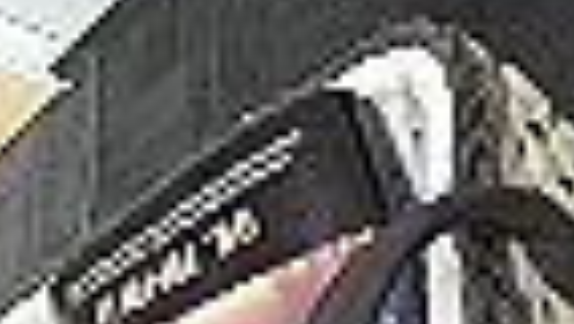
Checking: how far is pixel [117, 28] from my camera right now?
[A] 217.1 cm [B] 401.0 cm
[A] 217.1 cm
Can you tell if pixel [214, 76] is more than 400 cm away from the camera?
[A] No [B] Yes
[A] No
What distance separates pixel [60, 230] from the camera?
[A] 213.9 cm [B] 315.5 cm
[A] 213.9 cm
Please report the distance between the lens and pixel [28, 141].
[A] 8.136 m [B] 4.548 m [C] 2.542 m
[C] 2.542 m
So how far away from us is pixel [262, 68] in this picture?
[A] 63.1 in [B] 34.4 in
[A] 63.1 in
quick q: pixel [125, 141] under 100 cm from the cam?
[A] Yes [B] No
[B] No
